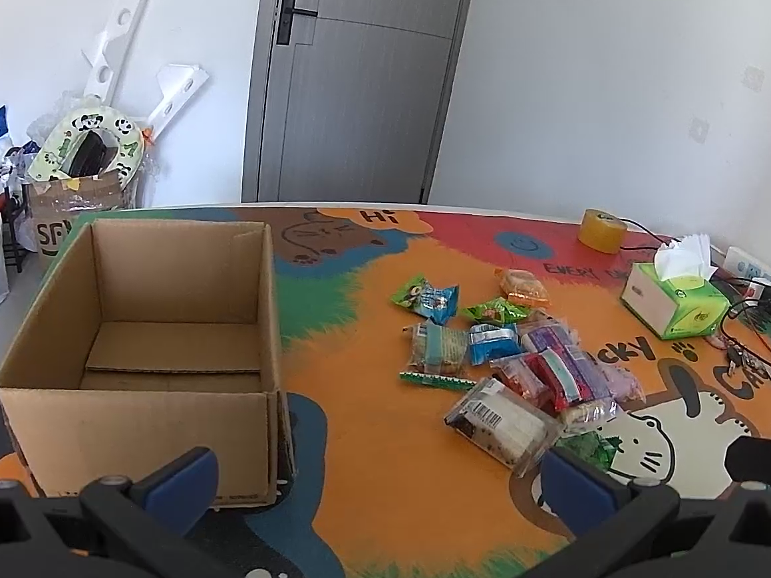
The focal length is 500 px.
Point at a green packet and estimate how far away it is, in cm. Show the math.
Position in the image: (495, 310)
Edge pixels: (466, 307), (529, 313)
Apparent size = sqrt((529 - 466)**2 + (313 - 307)**2) = 63 px
Physical size ~ 6.5 cm
Distance from the camera = focal length * physical size / apparent size = 500 * 6.5 / 63 = 51.6 cm
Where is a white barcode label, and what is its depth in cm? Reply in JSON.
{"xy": [480, 412], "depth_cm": 35.0}
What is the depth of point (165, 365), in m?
0.359
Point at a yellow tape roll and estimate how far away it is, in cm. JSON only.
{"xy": [603, 232], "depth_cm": 74.8}
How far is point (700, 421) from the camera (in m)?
0.427
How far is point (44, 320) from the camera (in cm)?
25.5
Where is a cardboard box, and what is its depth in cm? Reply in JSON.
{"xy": [676, 313], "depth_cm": 52.2}
